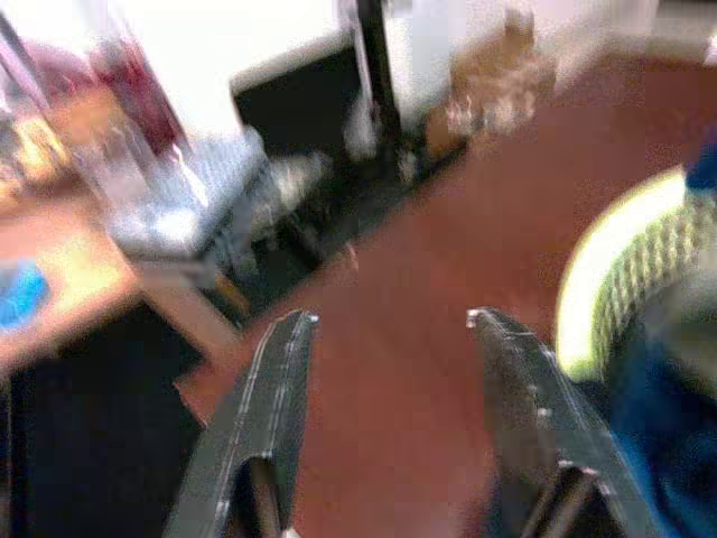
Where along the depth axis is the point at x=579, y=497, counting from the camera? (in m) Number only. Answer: 0.065
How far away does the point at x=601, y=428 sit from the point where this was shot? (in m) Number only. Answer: 0.071
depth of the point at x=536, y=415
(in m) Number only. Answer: 0.073
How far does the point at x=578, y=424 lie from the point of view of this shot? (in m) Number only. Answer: 0.070
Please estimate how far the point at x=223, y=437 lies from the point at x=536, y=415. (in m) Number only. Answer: 0.049
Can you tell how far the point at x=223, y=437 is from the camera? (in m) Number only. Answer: 0.070
